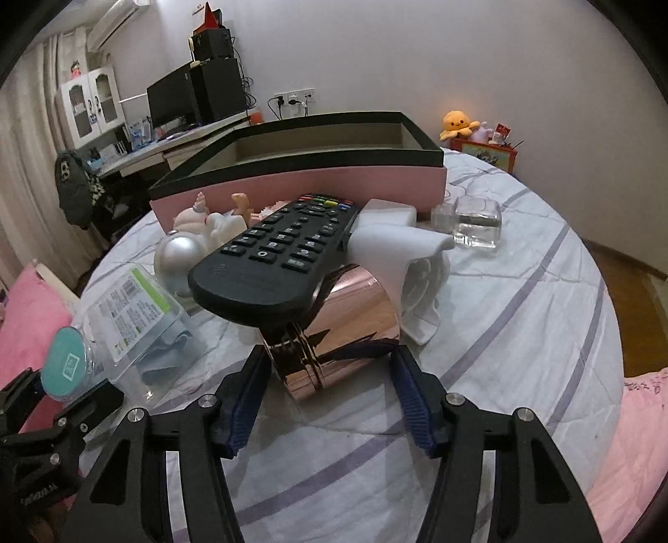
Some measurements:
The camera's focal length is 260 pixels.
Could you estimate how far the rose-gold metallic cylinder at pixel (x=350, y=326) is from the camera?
9.5 cm

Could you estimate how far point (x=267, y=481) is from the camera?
8.2 cm

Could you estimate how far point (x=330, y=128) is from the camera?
34.8 cm

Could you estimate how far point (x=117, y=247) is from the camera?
24.3 cm

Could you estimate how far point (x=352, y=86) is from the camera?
105.1 cm

